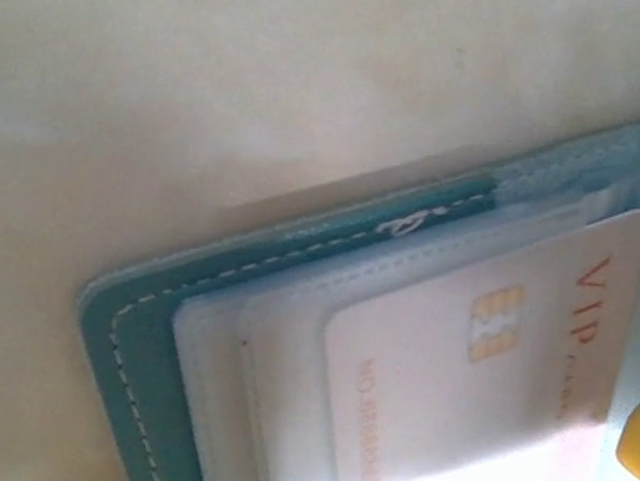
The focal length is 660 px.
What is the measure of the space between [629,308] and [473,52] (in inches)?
2.06

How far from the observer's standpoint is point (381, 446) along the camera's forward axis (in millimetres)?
96

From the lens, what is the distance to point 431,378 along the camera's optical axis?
0.313 ft

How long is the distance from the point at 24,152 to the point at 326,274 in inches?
1.47

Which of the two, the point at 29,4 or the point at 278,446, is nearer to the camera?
the point at 29,4

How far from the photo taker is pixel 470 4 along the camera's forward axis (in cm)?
8.5

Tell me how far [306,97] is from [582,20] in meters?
0.041

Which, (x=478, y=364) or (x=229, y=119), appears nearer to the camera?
(x=229, y=119)

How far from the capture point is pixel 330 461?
0.306 ft

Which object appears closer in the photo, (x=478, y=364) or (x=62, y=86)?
(x=62, y=86)

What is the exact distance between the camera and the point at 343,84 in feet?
0.266

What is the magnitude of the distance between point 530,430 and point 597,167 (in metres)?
0.044

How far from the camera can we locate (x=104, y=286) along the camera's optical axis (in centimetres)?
7.5

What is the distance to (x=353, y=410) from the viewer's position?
0.091 meters

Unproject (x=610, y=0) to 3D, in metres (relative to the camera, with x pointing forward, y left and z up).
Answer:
(0.094, -0.039, 0.032)

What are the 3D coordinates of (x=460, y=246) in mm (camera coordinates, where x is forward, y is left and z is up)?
(89, -19, -1)

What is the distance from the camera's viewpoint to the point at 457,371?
9.7cm

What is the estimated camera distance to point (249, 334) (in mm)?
80

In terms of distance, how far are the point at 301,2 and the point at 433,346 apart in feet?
0.159

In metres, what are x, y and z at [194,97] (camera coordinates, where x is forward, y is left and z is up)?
(0.074, 0.014, 0.016)

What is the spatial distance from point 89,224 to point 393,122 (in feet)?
0.131
